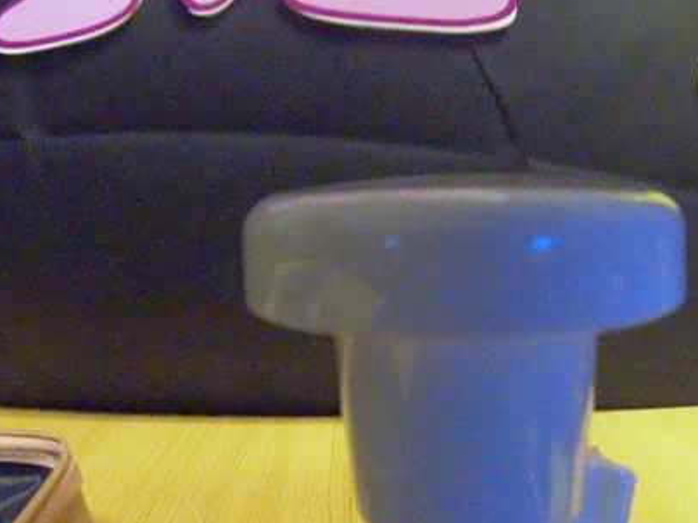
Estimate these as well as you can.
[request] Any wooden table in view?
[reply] Yes
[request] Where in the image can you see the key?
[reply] Can't see any key
